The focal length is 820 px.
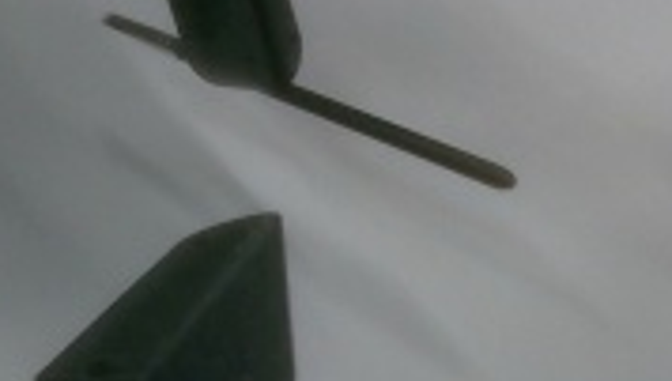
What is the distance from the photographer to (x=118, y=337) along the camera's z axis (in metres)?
0.076

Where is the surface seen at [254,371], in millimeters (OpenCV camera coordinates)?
(-8, 19, 90)

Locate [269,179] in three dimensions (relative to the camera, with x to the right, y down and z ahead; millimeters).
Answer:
(-19, -4, 274)

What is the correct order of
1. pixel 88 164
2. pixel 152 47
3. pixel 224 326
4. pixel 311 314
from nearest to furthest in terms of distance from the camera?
pixel 224 326 < pixel 311 314 < pixel 88 164 < pixel 152 47

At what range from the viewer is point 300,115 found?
29.9cm

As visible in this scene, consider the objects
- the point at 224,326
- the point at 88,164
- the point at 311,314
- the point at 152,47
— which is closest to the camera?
the point at 224,326

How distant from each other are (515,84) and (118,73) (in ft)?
0.478

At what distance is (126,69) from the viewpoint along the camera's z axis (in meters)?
0.320

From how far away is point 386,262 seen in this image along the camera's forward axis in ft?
0.802

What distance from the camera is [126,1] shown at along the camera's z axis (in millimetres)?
356

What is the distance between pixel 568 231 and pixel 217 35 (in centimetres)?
11.9

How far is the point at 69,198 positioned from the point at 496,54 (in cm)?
16.7

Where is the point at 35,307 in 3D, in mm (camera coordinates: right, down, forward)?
(-77, 31, 236)

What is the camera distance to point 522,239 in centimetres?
25.0

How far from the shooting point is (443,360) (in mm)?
217

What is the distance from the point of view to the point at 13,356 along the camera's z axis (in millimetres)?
224

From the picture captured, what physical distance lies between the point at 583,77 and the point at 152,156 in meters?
0.164

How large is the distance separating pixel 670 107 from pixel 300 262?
0.160 metres

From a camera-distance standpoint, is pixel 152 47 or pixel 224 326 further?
pixel 152 47

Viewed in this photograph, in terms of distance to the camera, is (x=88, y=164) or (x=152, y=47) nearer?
(x=88, y=164)

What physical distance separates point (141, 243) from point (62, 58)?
0.104 metres

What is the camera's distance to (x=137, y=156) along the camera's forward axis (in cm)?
28.3
